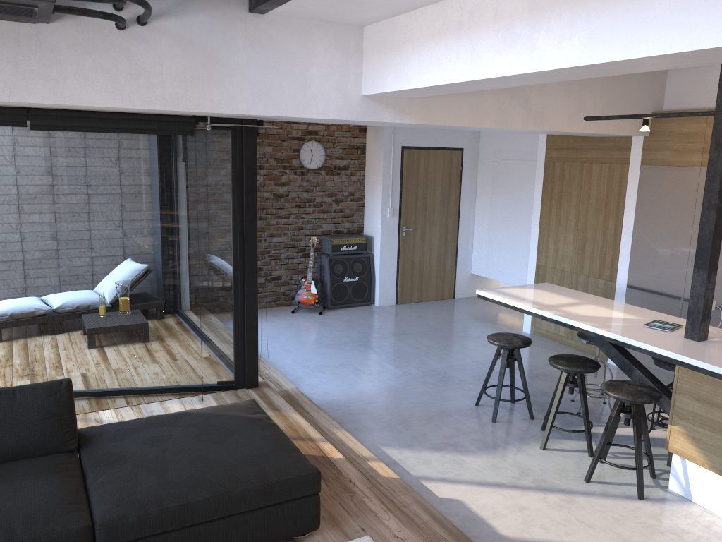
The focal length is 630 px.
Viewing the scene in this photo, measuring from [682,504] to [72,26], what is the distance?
4.48m

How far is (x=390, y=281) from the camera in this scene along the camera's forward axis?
8.47 meters

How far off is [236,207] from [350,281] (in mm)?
3785

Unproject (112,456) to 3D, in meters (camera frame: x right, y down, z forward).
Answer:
(-1.20, 0.85, 3.03)

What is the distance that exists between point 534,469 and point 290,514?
6.32ft

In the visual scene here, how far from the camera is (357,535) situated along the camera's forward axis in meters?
3.06

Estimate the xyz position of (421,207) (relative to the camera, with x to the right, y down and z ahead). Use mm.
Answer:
(816, -985, 8466)

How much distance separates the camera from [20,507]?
8.38ft

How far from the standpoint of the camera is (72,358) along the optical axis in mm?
4621

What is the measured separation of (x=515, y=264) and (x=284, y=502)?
598cm

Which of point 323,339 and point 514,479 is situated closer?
point 514,479

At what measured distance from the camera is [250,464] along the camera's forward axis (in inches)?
117

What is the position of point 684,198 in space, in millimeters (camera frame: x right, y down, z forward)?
(2856, -722, 5512)

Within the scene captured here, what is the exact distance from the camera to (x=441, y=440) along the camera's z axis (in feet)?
14.9

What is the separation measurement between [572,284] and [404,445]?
3.20 m

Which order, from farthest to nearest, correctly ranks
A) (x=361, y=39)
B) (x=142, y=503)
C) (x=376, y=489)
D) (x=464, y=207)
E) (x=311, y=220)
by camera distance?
1. (x=464, y=207)
2. (x=311, y=220)
3. (x=361, y=39)
4. (x=376, y=489)
5. (x=142, y=503)

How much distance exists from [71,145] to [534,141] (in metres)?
5.49

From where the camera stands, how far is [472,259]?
905 centimetres

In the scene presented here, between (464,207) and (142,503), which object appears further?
(464,207)

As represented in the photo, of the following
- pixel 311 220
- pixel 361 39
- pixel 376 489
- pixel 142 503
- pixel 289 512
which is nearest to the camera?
pixel 142 503

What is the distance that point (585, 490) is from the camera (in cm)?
392

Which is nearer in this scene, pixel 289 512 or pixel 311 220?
pixel 289 512

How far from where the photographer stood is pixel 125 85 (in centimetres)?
360
